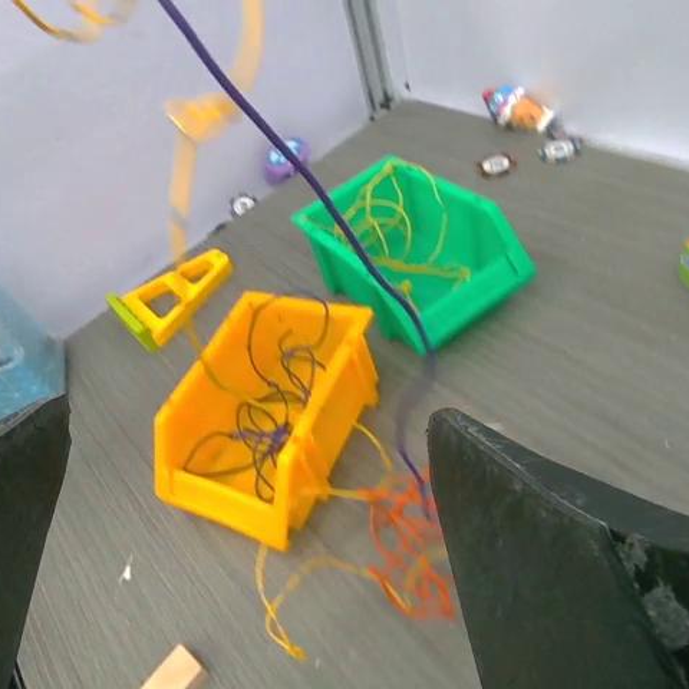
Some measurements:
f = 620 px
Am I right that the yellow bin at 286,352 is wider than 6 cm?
yes

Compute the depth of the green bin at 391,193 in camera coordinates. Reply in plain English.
In this image, the depth of the green bin at 391,193 is roughly 59.1 cm.

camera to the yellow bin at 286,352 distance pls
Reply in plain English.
In camera coordinates, the yellow bin at 286,352 has a depth of 52.1 cm.

